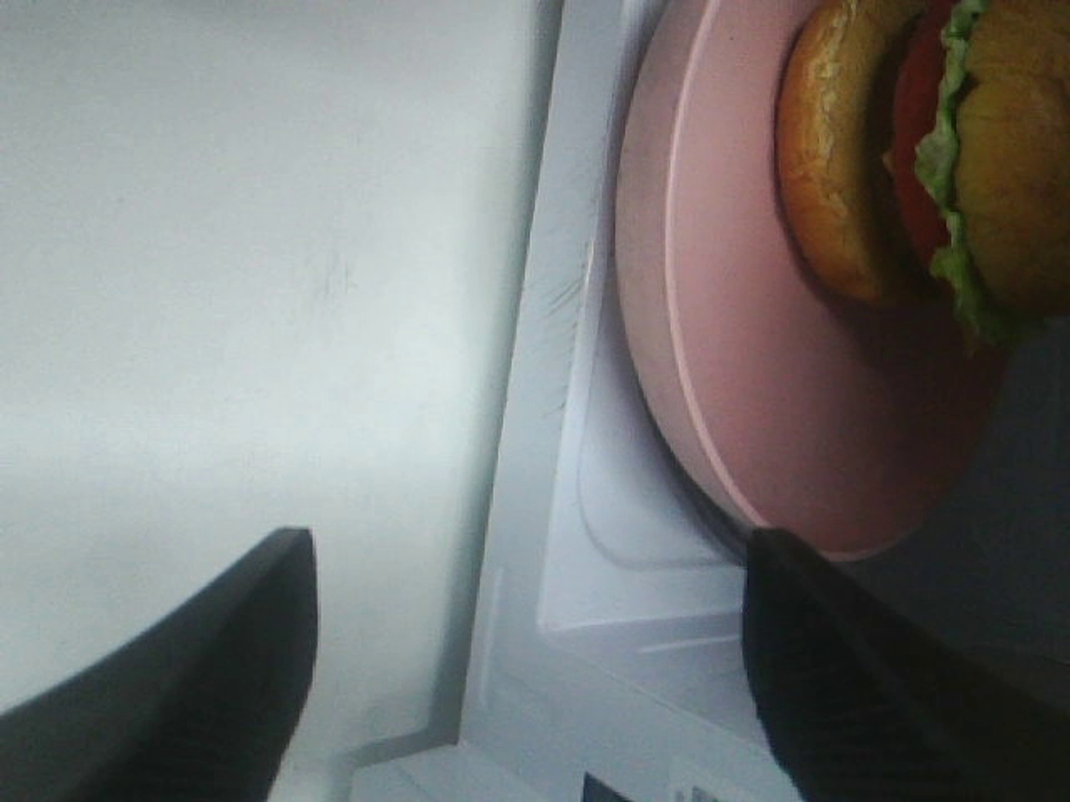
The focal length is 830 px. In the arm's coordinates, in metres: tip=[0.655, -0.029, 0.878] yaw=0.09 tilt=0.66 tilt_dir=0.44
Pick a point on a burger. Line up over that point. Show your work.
Burger: pixel (937, 151)
Spot straight below the gripper: (239, 427)
Gap right in the image: about 0.161 m
Gap up in the image: about 0.075 m
Image right, in the arm's axes = (cos(yaw), sin(yaw)) = (cos(0.09), sin(0.09)) = (0.996, 0.090)
Image up, in the arm's axes = (-sin(yaw), cos(yaw)) = (-0.090, 0.996)
Move = gap right * image right + gap up * image up = 0.161 * (0.996, 0.090) + 0.075 * (-0.090, 0.996) = (0.154, 0.089) m
New position = tip + move = (0.655, -0.029) + (0.154, 0.089) = (0.809, 0.060) m
Length of the move = sqrt(0.154^2 + 0.089^2) = 0.178 m
Lined up to begin with (within 0.02 m)? 0.178 >= 0.02, so no
